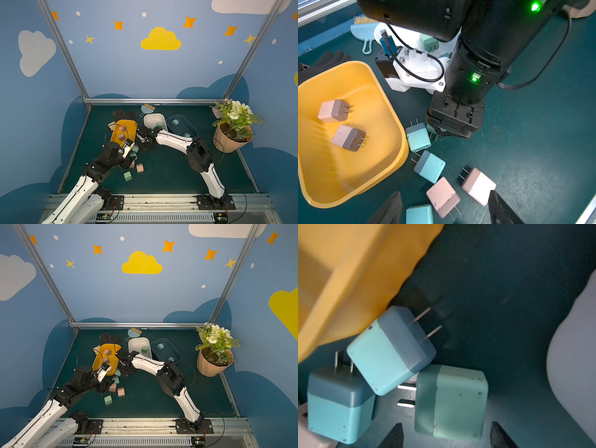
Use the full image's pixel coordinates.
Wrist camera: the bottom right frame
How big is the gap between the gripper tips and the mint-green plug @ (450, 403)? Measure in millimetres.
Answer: ~20mm
